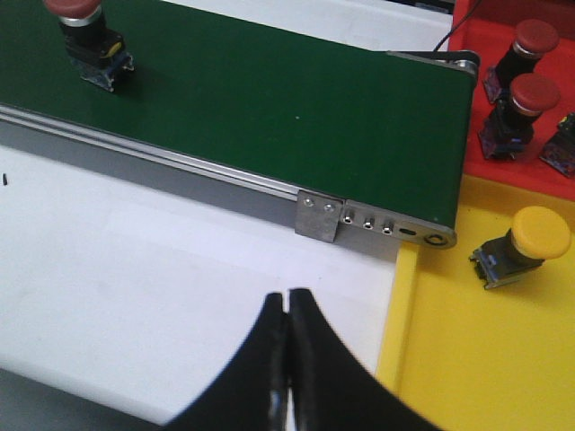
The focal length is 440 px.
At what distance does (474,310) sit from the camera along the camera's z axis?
34.4 centimetres

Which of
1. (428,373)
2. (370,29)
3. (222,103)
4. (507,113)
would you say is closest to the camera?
(428,373)

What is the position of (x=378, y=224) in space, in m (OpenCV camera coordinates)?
(0.067, 0.013, 0.314)

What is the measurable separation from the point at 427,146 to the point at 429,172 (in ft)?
0.077

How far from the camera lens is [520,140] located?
384 millimetres

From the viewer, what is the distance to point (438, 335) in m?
0.334

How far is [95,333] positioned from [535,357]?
1.069ft

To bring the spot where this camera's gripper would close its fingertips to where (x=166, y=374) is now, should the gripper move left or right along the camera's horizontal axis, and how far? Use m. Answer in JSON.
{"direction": "left", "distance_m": 0.088}

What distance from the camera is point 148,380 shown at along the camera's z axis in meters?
0.318

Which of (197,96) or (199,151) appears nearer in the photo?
(199,151)

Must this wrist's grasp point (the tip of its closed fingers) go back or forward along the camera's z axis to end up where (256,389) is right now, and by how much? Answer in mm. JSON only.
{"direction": "back", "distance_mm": 46}

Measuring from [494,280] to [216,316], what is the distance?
0.212 m

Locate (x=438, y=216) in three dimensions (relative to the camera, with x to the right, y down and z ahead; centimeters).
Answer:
(10.6, 0.8, 30.6)

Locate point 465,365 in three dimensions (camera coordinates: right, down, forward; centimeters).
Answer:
(13.2, 11.6, 32.4)

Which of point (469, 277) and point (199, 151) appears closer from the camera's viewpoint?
point (199, 151)

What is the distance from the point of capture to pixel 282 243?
1.214ft

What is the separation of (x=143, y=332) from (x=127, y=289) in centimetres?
3.7

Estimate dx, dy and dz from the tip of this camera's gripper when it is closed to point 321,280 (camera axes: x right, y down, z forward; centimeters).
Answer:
(2.6, 2.9, 24.0)

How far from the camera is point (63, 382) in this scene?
318 mm

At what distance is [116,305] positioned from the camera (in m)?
0.342

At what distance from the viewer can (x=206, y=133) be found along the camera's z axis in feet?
1.097

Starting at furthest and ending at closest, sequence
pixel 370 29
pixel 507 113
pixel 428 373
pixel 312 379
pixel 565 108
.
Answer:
pixel 370 29 → pixel 565 108 → pixel 507 113 → pixel 428 373 → pixel 312 379

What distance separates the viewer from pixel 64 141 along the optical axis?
0.408 meters

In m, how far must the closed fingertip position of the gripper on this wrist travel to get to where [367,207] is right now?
0.201

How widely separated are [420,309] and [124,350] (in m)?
0.224

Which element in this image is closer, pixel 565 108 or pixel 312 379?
pixel 312 379

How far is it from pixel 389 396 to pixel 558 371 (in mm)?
328
